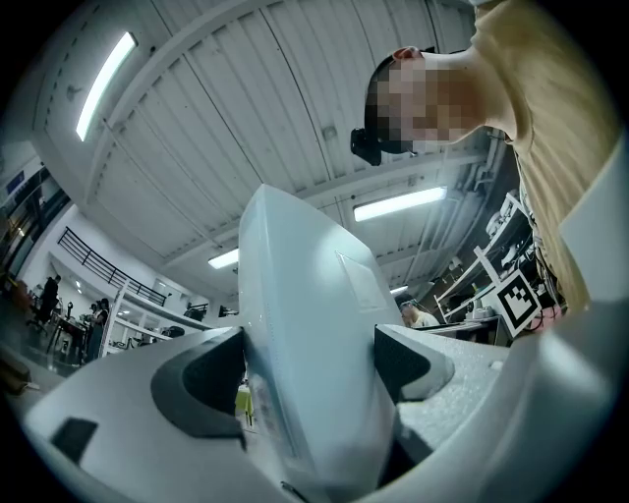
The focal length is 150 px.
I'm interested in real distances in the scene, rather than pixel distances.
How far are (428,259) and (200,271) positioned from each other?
5.798 metres

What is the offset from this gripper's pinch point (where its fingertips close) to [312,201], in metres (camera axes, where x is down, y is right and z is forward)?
(-0.652, -0.042, 1.580)

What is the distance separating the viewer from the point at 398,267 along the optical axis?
11.809 ft

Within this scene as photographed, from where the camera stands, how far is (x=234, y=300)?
3835 mm

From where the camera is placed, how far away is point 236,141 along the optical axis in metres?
1.222

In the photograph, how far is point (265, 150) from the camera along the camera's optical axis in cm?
135.5

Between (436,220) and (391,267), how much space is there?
5.263 ft

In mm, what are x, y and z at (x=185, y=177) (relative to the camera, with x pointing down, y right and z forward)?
(-927, -1589, 1359)

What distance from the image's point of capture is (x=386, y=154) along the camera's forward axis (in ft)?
4.915

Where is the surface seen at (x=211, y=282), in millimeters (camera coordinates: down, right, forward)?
(753, -2601, 3275)

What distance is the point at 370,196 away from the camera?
1.959 metres

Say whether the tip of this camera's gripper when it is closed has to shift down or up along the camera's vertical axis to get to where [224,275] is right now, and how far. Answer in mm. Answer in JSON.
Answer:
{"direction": "down", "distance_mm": 474}

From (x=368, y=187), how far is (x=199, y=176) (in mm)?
2148

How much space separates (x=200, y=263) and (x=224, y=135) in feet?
8.371

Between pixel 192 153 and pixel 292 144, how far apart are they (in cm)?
114.2

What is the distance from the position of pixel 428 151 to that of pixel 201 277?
4914mm

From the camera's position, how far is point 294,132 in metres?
1.249

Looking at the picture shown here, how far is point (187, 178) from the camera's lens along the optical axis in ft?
4.514

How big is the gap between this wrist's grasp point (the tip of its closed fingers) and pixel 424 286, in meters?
5.966

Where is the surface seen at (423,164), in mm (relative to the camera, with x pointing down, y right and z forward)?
(-1077, 1317, 1417)

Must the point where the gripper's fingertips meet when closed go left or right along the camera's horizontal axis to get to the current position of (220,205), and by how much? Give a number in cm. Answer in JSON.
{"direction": "left", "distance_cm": 128.7}

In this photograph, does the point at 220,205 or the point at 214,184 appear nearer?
the point at 214,184

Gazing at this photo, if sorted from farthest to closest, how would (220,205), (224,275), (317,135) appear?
(224,275) → (220,205) → (317,135)

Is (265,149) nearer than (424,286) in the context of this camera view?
Yes

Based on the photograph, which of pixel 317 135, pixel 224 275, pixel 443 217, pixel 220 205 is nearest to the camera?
pixel 317 135

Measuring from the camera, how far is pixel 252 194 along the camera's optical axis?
1.724 meters

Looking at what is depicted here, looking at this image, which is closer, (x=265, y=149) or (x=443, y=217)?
(x=265, y=149)
